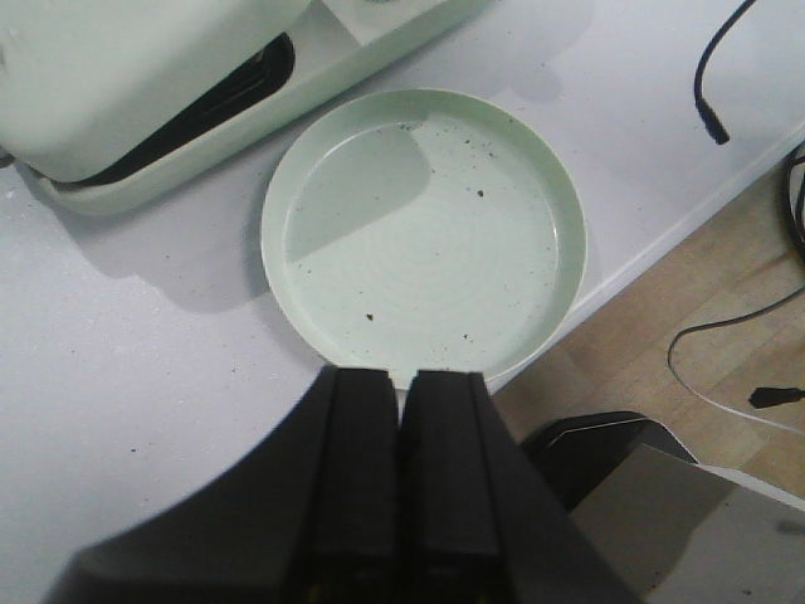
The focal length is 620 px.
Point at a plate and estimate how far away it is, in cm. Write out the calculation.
Position in the image: (425, 239)
Endpoints: (263, 253), (582, 222)
Span in pixels = √((582 − 263)² + (253 − 222)²) = 321 px
Actual span ≈ 18.3 cm
Distance = focal length × actual span / span in pixels = 620 × 18.3 / 321 = 35.3 cm
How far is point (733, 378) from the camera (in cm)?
117.6
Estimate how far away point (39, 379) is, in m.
0.33
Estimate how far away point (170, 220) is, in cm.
36.3
